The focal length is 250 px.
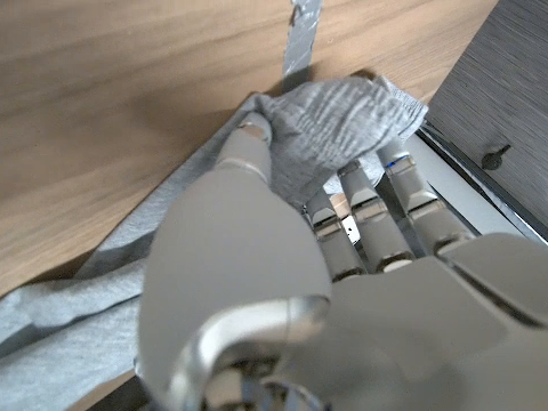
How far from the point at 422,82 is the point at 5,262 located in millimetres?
335

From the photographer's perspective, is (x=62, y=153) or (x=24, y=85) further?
(x=62, y=153)

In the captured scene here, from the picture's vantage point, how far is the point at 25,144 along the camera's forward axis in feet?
0.30

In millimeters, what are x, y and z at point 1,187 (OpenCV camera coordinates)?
(-102, -6, 98)

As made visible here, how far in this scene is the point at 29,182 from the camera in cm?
10.2

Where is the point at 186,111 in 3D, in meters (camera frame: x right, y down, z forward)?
(-0.041, -0.040, 0.121)

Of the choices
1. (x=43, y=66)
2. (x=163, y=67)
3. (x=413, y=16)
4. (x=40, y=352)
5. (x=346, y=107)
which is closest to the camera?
(x=43, y=66)

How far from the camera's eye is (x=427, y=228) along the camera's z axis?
0.337 feet

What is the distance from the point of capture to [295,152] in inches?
5.08

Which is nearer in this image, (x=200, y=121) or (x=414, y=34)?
(x=200, y=121)

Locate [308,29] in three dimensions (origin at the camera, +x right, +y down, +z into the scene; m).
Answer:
(0.017, -0.079, 0.128)

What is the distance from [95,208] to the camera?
0.13 m

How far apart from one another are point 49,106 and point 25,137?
0.01m

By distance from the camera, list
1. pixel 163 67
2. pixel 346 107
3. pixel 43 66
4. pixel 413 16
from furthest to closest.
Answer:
pixel 413 16 > pixel 346 107 > pixel 163 67 > pixel 43 66

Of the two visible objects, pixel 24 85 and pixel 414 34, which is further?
pixel 414 34

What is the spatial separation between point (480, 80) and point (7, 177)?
5.441 ft

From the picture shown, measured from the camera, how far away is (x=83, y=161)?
10.9cm

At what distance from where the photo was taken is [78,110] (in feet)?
0.31

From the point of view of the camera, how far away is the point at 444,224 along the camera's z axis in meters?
0.10

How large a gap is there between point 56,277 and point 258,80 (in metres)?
0.15

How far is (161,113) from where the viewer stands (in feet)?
0.38

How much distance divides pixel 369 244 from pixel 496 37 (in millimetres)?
1562

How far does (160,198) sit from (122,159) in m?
0.03
